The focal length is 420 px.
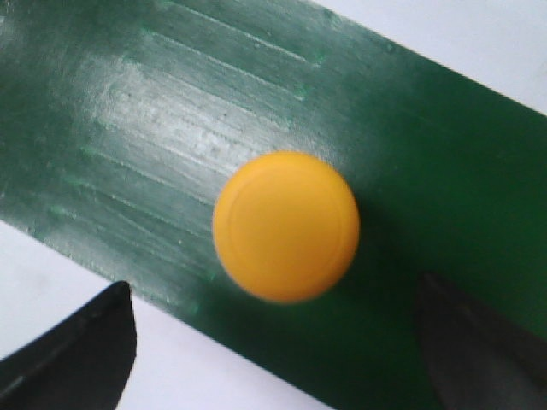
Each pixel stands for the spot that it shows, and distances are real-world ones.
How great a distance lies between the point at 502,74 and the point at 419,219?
0.416 feet

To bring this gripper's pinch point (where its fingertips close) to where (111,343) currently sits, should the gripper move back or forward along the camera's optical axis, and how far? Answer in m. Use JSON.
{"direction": "back", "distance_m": 0.018}

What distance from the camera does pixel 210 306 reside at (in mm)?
180

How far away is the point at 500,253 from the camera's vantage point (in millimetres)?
173

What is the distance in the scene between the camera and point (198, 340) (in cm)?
24.8

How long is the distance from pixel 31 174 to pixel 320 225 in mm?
143

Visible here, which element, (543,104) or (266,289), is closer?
(266,289)

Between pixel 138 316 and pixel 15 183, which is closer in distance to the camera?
pixel 15 183

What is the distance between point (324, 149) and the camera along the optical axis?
0.177 metres

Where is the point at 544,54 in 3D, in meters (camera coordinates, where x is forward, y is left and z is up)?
(0.243, -0.157, 0.081)

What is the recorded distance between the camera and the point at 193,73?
0.180 metres

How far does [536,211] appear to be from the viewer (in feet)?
0.566

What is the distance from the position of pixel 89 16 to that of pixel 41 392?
0.533ft

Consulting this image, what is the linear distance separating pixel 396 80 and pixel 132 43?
0.113 meters

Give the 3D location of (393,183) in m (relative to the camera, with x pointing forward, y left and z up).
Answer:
(0.176, -0.051, 0.005)

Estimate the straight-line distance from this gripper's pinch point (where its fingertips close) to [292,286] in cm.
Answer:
1.7

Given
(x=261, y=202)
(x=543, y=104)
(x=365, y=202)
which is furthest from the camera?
(x=543, y=104)

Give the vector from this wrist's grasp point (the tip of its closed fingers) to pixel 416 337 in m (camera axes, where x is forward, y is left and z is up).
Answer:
(0.000, -0.037, -0.007)

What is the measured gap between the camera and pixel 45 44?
7.26 inches

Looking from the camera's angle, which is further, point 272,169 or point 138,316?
point 138,316

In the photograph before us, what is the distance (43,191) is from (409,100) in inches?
6.34

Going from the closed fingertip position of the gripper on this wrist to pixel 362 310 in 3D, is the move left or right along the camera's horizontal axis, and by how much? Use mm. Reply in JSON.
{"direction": "right", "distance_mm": 36}

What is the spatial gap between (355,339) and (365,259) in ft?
0.110

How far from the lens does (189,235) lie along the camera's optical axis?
18.0 cm

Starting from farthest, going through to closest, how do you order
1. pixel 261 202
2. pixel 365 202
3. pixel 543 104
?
1. pixel 543 104
2. pixel 365 202
3. pixel 261 202

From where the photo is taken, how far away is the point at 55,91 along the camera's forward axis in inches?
7.24

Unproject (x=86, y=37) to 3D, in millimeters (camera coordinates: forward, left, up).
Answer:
(183, 79, 68)
